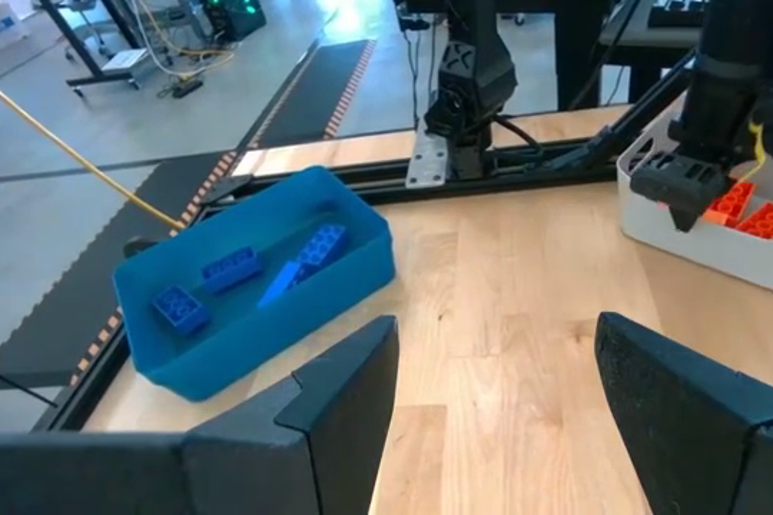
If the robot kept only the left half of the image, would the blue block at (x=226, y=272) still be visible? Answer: yes
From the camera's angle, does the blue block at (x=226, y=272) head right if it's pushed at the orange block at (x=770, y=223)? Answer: yes
